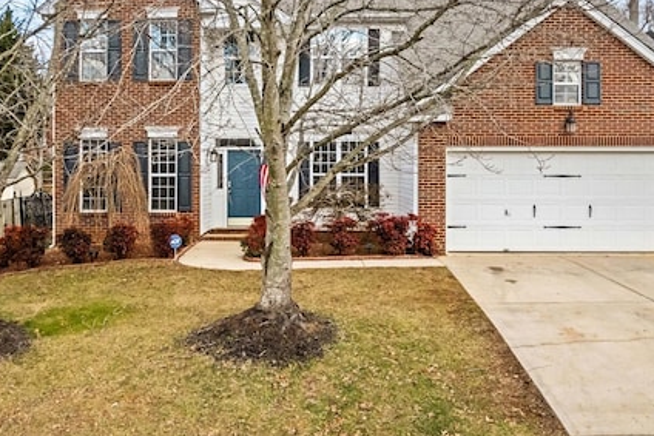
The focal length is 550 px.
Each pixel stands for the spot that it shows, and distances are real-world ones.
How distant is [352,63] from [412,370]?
308 cm

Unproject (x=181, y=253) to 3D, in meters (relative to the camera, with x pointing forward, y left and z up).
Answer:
(11.32, 2.94, -0.70)

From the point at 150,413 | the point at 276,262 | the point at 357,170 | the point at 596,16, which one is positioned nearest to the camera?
the point at 150,413

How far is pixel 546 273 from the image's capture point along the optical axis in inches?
371

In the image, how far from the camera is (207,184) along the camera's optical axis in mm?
13392

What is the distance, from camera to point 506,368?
18.0 ft

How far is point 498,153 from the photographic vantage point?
1117 centimetres

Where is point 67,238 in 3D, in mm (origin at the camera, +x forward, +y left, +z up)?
(10719, 4970, -367)

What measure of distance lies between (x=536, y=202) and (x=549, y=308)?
446 centimetres

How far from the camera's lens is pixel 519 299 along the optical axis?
306 inches

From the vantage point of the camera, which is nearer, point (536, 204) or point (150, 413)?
point (150, 413)

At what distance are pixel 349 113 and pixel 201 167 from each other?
7046 millimetres

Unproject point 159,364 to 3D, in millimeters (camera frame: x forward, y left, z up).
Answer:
(5693, 1675, -1458)

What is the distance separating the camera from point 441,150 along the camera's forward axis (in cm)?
1099

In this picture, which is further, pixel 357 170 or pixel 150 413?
pixel 357 170

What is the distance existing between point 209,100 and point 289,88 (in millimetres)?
7670

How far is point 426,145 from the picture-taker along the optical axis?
10.9 metres

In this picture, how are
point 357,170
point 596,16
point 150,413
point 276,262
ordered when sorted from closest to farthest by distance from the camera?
point 150,413 < point 276,262 < point 596,16 < point 357,170

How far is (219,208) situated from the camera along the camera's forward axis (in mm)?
14003

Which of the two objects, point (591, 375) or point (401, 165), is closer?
point (591, 375)

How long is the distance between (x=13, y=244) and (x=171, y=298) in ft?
14.1

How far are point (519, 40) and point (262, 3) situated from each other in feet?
22.1

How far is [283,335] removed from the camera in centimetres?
596
